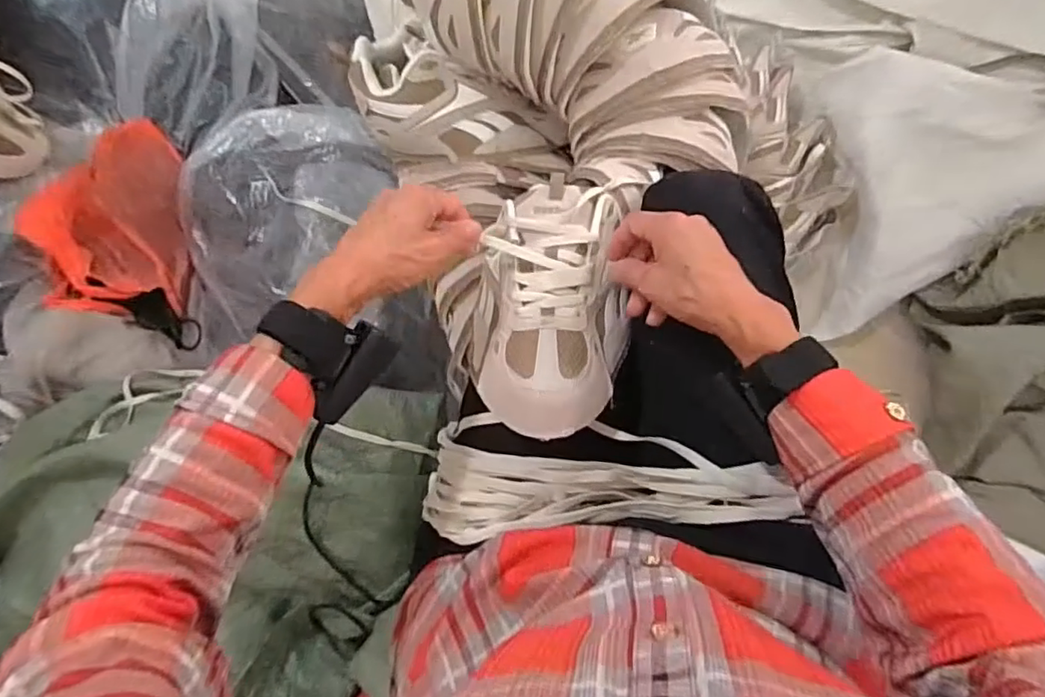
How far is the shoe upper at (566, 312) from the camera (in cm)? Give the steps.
Edge pixels: (568, 185), (542, 440)
Real size ≈ 20.9 cm
Size in the image = √((568 − 542)² + (440 − 185)²) = 256 px
Focal length ≈ 590 px
Depth = focal length × real size / size in the image = 590 × 20.9 / 256 = 48.2 cm
